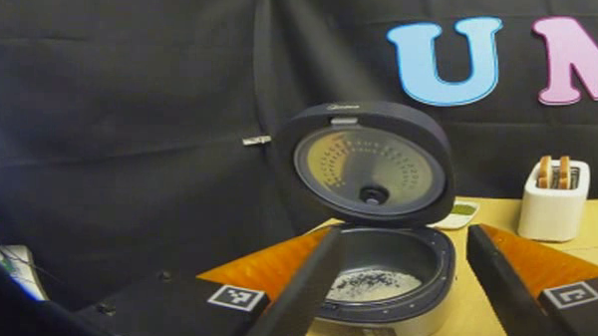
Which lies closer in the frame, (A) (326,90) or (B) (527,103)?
(B) (527,103)

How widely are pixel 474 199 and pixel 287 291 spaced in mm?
866

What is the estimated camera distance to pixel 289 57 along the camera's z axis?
106.5 cm

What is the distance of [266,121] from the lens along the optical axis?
3.911ft

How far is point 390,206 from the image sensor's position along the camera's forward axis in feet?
1.52

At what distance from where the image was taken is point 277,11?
1.04 meters

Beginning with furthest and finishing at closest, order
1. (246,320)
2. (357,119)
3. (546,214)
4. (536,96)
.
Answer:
(536,96)
(546,214)
(357,119)
(246,320)

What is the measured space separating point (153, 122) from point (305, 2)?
2.210 ft

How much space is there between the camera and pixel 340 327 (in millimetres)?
340

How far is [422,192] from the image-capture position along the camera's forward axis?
41.7 cm

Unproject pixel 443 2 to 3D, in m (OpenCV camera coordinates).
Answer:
(0.367, -0.503, 0.677)

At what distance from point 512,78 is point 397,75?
331mm

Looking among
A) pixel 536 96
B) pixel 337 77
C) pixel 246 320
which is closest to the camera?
pixel 246 320

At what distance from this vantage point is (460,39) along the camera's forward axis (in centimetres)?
68.8

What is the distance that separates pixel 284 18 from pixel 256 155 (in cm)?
58.4

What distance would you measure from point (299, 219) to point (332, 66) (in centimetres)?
70.6

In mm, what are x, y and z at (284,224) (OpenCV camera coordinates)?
(-72, 276, 1358)

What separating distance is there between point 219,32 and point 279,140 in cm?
79.5

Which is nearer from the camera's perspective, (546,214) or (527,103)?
(546,214)

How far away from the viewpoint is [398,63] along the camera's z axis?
32.61 inches

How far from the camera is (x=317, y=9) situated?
3.064 ft

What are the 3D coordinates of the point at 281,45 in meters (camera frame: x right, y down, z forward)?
(-0.082, -0.487, 1.071)

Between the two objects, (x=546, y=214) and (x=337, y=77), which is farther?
(x=337, y=77)
